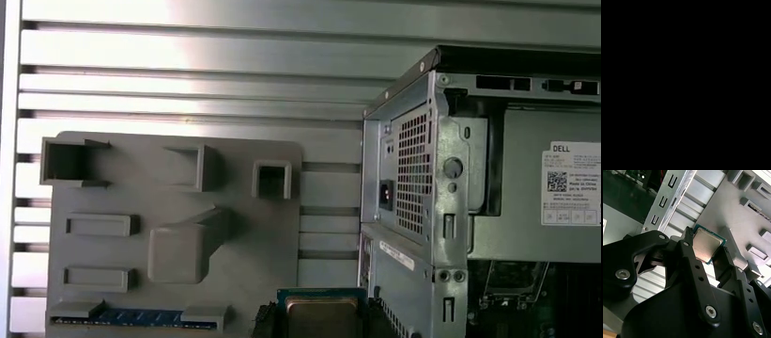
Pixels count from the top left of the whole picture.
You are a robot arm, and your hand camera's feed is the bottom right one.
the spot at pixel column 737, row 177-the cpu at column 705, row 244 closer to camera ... the cpu at column 705, row 244
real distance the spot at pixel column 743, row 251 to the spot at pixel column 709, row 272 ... 112 millimetres
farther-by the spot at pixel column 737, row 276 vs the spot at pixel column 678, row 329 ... 51 millimetres
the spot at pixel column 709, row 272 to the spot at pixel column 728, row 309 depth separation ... 322 millimetres
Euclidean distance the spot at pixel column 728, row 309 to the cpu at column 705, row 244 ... 82 millimetres
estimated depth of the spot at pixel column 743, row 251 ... 345 millimetres
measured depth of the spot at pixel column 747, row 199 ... 271 millimetres
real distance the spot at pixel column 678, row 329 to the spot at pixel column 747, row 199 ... 286 millimetres
